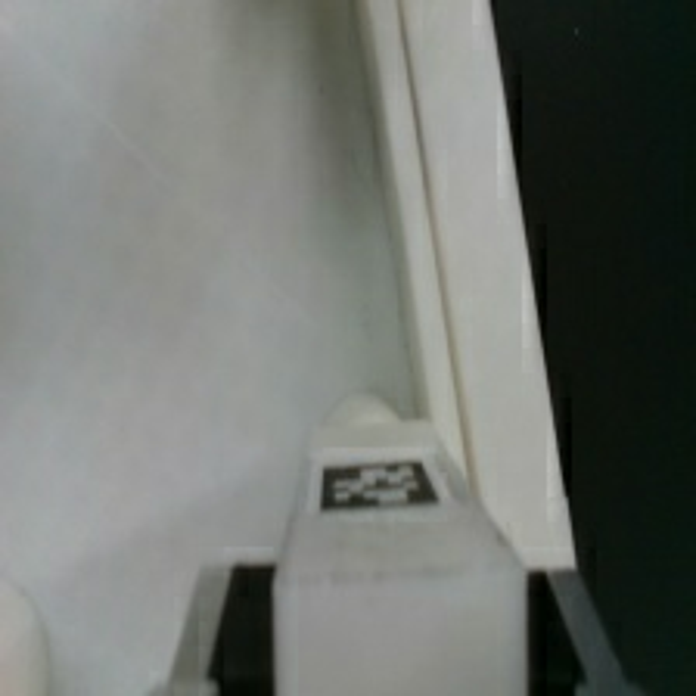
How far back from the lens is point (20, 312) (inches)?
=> 5.7 in.
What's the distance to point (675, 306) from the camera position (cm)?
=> 15.1 cm.
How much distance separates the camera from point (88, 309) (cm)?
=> 14.6 cm.
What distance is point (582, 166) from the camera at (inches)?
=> 5.9 in.
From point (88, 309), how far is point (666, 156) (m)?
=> 0.176 m.
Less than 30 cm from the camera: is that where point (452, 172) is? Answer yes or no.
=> Yes.
